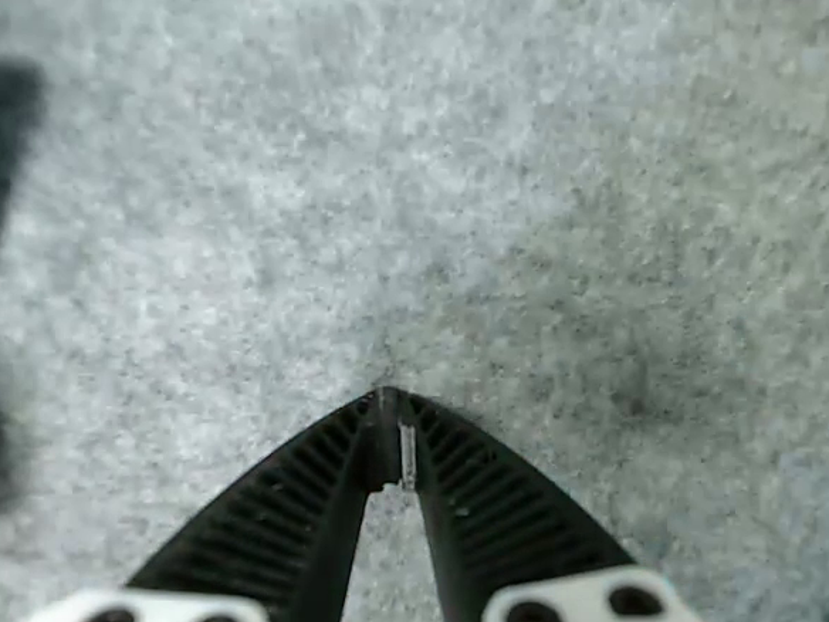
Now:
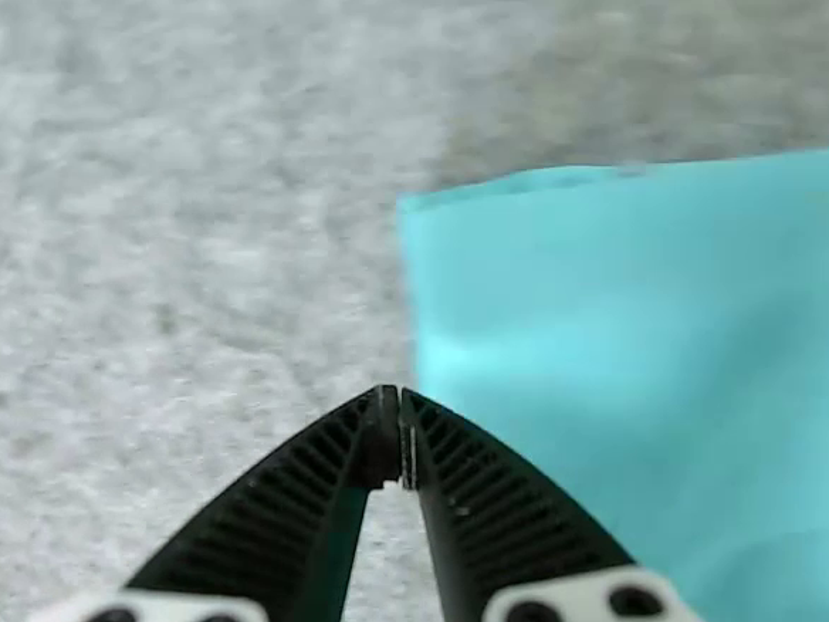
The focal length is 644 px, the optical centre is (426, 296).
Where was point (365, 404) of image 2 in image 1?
on the gripper
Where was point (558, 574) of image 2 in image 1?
on the gripper
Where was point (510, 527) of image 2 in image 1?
on the gripper
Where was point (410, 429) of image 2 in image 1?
on the gripper
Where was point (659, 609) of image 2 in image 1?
on the gripper
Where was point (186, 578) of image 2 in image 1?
on the gripper
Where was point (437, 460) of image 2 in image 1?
on the gripper
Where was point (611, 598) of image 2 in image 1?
on the gripper
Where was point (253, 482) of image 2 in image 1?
on the gripper
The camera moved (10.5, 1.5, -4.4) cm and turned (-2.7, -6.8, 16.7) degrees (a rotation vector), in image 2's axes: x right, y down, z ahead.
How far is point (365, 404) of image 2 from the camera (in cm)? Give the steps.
Same point in image 1: it moves with the camera, so can't triangulate
Estimated depth: about 12.4 cm
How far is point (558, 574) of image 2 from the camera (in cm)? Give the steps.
Same point in image 1: it moves with the camera, so can't triangulate
Estimated depth: about 8.1 cm
